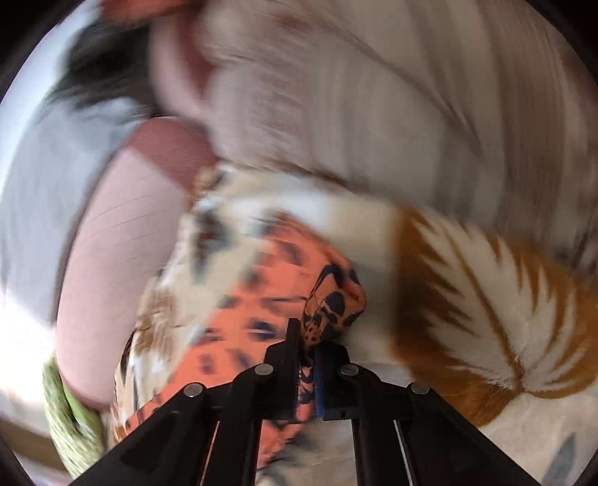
- Is the point at <160, 149> more than 25 cm from where the picture was taken?
- Yes.
- what depth is the point at <111, 254> at
- 32.9 cm.
- delta depth the point at <142, 264> vs the point at <403, 153>?
- 22.8 cm.
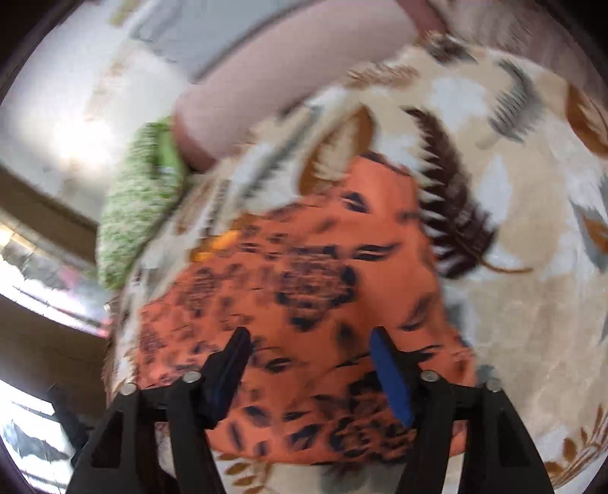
- Is the point at <195, 151> more than 71 cm from where the picture was taken?
- No.
- what depth is the point at <463, 235> at
- 15.4 cm.
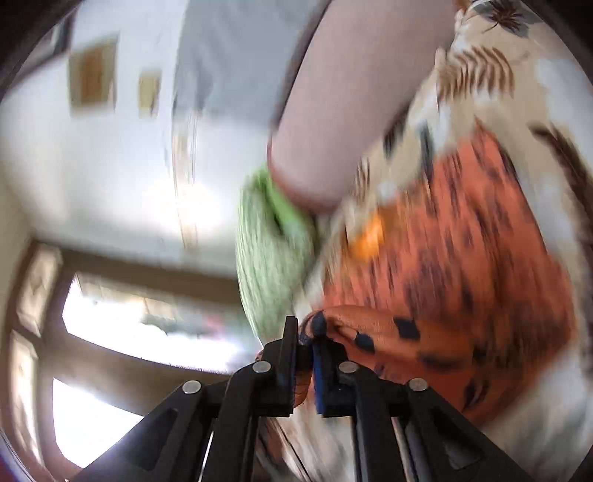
- Is the point at <249, 304> more than 40 cm from where the picture was taken?
- Yes.
- what depth is the point at <280, 306> at
- 77.3 cm.
